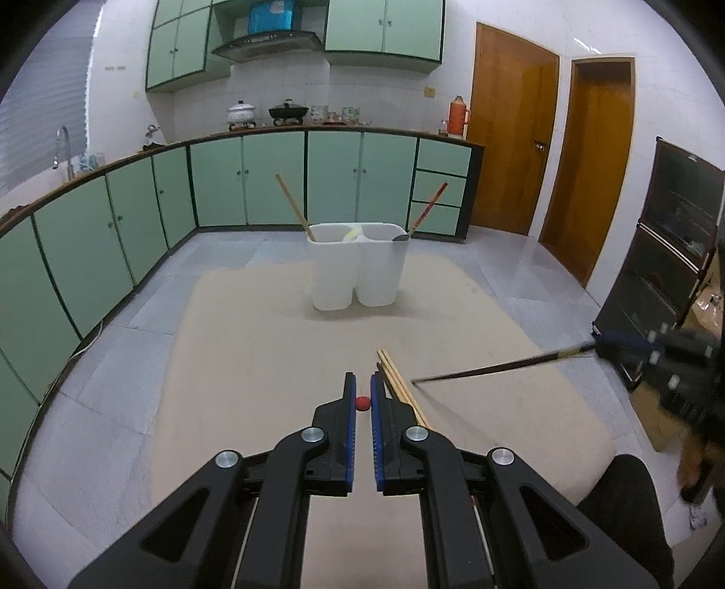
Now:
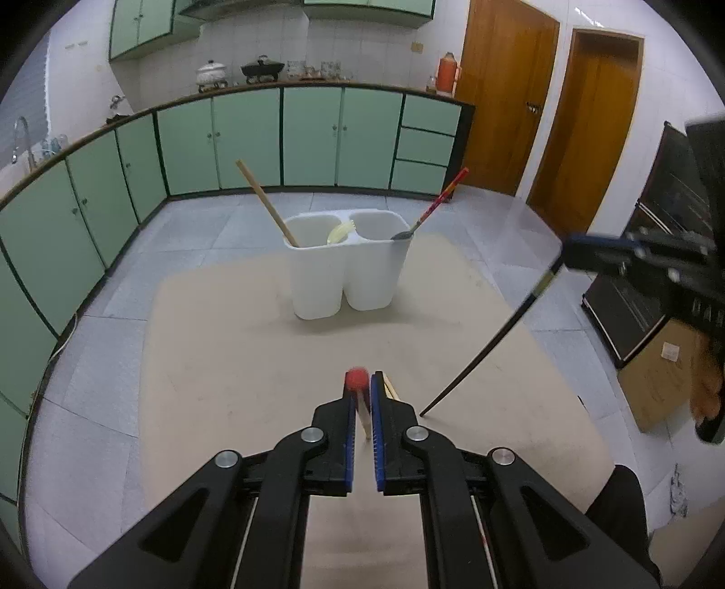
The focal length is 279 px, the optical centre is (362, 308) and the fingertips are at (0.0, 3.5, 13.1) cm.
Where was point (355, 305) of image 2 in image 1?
[364, 302]
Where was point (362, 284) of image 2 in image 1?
[369, 281]
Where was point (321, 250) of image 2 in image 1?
[335, 246]
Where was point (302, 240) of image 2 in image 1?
[321, 243]
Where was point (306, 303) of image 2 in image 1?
[322, 294]
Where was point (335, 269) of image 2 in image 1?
[346, 265]
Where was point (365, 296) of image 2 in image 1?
[372, 293]
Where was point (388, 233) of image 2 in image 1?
[390, 237]
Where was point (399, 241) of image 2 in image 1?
[398, 242]
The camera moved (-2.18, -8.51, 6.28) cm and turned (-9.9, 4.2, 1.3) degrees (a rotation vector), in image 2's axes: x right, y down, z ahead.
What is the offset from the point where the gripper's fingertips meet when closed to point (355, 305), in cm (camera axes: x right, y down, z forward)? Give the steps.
Match in image 1: (364, 302)
Lens distortion: small
Without the rotation = (364, 302) rotated by (9.9, -4.2, -1.3) degrees = (343, 253)
Parallax in y = 253 - 305 = -52 px
Pixels from centre = 253 - 308 = -55 px
Depth = (focal length * move down - pixels from centre * move ahead) / parallax = (279 * (-8.51) - (-55) * 6.28) / (-52) = (-2374.29 - (-345.4)) / (-52) = -2028.89 / (-52) = 39.0 cm
Right of the camera = (x - centre x) * depth / focal length = (355 - 362) * 39.0 / 279 = -1.0 cm
Down from the camera = (y - centre y) * depth / focal length = (305 - 308) * 39.0 / 279 = -0.4 cm
From the fingertips = (right, down, depth) - fingertips = (-1.0, -0.4, 39.0) - (0.0, 3.5, 13.1) = (-1.0, -3.9, 25.9) cm
Would the fingertips close on that exact spot? no
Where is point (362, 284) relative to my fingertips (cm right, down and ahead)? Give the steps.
Match in image 1: (369, 281)
Lens distortion: small
Without the rotation = (369, 281) rotated by (9.9, -4.2, -1.3) degrees = (347, 231)
Parallax in y = 231 - 284 = -53 px
Pixels from centre = 231 - 308 = -77 px
Depth = (focal length * move down - pixels from centre * move ahead) / parallax = (279 * (-8.51) - (-77) * 6.28) / (-53) = (-2374.29 - (-483.56)) / (-53) = -1890.73 / (-53) = 35.7 cm
Right of the camera = (x - centre x) * depth / focal length = (362 - 362) * 35.7 / 279 = 0.0 cm
Down from the camera = (y - centre y) * depth / focal length = (284 - 308) * 35.7 / 279 = -3.1 cm
From the fingertips = (right, down, depth) - fingertips = (0.0, -3.1, 35.7) - (0.0, 3.5, 13.1) = (0.0, -6.6, 22.6) cm
Would the fingertips close on that exact spot? no
